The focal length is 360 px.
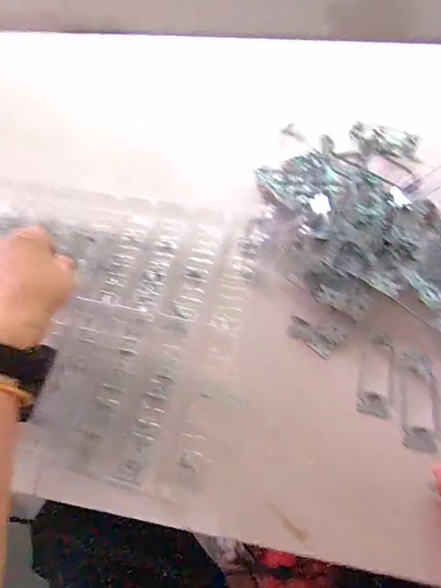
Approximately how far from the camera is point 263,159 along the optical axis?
645 millimetres

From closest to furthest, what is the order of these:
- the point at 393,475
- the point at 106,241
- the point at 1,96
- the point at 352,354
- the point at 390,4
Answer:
the point at 393,475 < the point at 352,354 < the point at 106,241 < the point at 1,96 < the point at 390,4

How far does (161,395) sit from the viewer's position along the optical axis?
1.301 ft

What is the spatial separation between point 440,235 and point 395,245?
0.06 m

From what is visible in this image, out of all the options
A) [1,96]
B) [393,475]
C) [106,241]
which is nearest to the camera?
[393,475]

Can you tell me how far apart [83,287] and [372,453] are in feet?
1.26

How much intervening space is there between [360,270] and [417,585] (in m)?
0.32

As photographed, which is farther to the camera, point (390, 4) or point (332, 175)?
point (390, 4)

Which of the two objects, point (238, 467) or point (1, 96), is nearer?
point (238, 467)

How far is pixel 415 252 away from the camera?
44.8 centimetres

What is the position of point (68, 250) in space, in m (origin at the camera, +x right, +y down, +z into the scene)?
(-0.202, -0.058, 0.480)

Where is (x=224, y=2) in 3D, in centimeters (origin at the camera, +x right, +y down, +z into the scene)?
(1.3, -87.5, 108.0)

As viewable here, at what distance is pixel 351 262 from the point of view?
1.463 feet

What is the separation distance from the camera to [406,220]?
18.93 inches

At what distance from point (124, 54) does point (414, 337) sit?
0.88m

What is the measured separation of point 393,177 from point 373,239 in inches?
6.28

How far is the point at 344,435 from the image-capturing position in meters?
0.40

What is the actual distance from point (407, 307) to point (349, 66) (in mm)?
645

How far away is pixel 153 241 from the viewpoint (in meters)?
0.48

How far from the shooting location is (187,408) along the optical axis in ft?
1.29

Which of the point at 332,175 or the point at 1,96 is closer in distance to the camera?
the point at 332,175

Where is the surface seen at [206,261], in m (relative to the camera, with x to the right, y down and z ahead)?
(-0.018, -0.042, 0.461)

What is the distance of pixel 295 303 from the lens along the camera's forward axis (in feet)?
1.50
